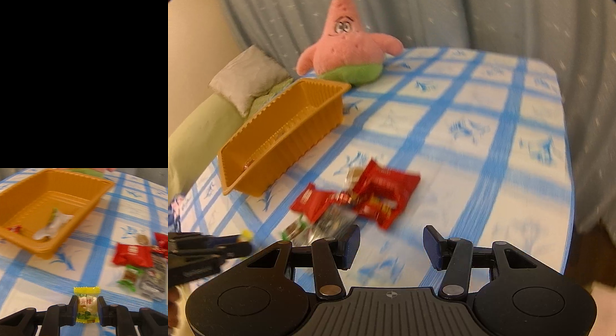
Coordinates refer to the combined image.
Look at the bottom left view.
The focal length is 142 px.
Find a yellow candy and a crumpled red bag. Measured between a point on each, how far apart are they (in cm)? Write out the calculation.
Yellow candy: pixel (87, 305), depth ≈ 14.4 cm
Crumpled red bag: pixel (167, 247), depth ≈ 25.0 cm
Difference across the image ≈ 17.5 cm
Depth difference = 25.0 - 14.4 = 10.6 cm
Distance = √(difference across the image² + depth difference²) = √(17.5² + 10.6²) = 20.5 cm
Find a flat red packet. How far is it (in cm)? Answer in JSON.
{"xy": [133, 255], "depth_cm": 22.0}
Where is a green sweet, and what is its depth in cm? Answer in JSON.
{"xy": [129, 277], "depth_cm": 20.7}
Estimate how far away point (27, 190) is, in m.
0.304
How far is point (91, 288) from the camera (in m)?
0.158
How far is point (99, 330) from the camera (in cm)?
16.9
